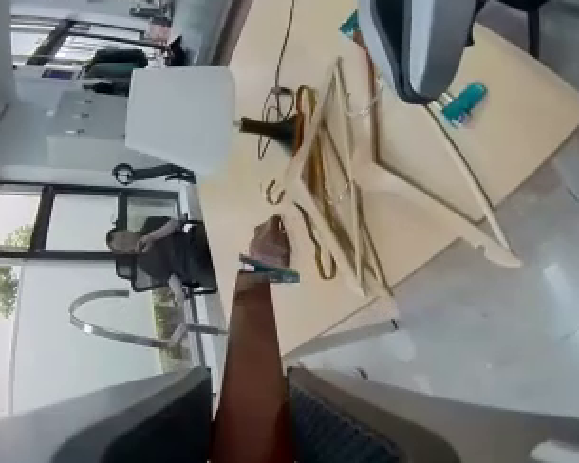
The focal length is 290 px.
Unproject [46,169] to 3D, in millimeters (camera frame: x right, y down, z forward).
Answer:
(-2387, -624, 2203)

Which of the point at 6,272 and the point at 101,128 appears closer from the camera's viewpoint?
the point at 6,272

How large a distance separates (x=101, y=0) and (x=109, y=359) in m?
6.49

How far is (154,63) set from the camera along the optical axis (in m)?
3.92

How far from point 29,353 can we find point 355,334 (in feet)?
7.64

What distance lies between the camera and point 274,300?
0.69 metres

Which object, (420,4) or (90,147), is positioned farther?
(90,147)

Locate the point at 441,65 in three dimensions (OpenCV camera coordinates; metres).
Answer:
(0.086, -0.090, 0.139)

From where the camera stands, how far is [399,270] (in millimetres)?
414

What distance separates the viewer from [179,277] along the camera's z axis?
200.9 cm

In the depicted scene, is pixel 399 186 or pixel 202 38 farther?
pixel 202 38

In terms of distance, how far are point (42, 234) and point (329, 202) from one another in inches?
111.83

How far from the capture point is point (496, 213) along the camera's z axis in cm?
30.0

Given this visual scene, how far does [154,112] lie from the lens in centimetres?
40.6

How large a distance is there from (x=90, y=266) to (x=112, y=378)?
3.391ft

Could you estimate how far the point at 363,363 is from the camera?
141.5cm

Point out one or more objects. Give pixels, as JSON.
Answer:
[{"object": "bar", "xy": [251, 372]}]

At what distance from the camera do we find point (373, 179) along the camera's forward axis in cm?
43.0
